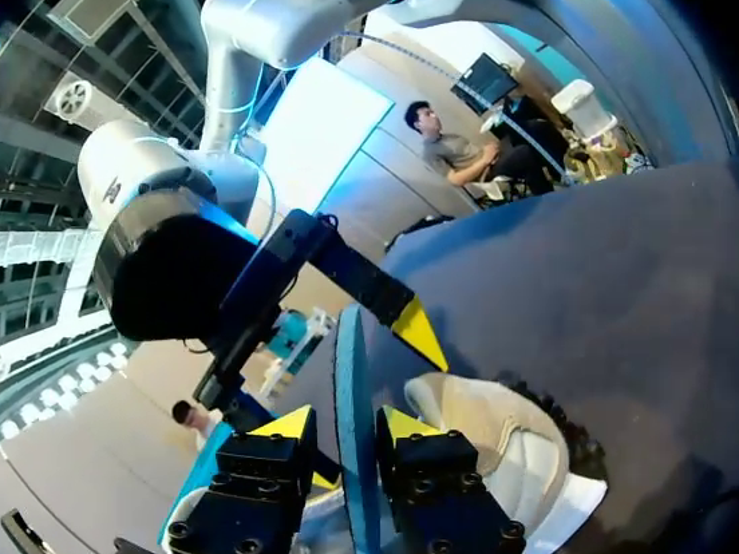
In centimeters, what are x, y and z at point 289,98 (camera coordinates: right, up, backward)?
(-47.9, 115.9, -150.5)

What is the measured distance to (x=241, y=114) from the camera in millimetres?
449

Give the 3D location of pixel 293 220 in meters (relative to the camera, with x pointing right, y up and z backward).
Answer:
(-0.038, 0.030, -0.140)

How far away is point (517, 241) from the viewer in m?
0.333

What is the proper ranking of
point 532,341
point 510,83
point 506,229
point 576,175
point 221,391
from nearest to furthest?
point 221,391, point 532,341, point 506,229, point 576,175, point 510,83

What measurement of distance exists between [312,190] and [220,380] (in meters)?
1.914

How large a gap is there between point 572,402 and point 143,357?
2.907m

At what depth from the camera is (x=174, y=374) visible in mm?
2035

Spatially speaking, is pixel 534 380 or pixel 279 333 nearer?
pixel 534 380

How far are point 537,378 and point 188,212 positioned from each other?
24.4 centimetres

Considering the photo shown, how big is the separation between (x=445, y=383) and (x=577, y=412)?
4.78 inches

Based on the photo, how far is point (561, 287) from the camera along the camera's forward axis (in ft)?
0.714

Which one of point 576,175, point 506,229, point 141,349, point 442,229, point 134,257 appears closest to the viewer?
point 134,257

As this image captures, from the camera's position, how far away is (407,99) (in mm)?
2025

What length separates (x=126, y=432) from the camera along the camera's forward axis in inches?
49.19

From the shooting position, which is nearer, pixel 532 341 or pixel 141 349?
pixel 532 341

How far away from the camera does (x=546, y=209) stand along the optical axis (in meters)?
0.310

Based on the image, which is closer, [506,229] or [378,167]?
[506,229]

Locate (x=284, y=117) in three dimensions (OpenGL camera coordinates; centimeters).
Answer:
(-53.1, 106.4, -159.0)

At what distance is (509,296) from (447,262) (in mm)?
216

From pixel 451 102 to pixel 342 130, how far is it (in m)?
1.220

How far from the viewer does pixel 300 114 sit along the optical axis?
1573mm

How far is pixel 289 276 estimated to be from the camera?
0.143 m
